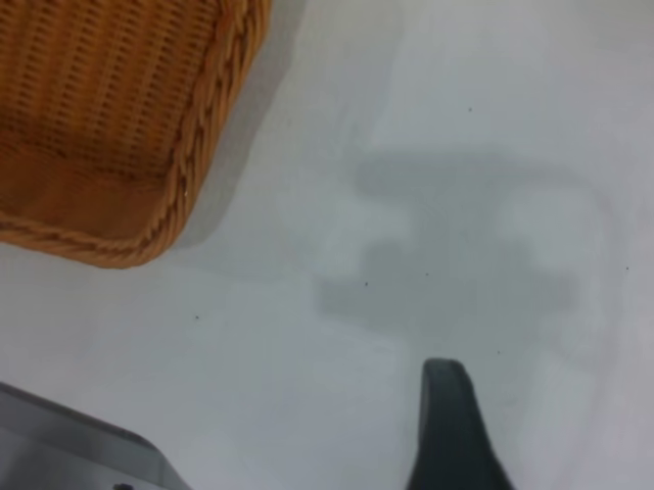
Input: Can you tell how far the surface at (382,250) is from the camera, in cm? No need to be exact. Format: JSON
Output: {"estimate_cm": 39}
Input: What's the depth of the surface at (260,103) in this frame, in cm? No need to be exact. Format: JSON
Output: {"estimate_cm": 38}
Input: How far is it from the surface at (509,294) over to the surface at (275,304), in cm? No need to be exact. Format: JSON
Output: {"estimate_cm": 15}
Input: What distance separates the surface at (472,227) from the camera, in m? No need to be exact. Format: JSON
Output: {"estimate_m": 0.38}
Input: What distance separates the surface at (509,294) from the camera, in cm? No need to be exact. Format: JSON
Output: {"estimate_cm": 39}
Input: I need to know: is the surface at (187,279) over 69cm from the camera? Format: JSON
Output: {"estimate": false}
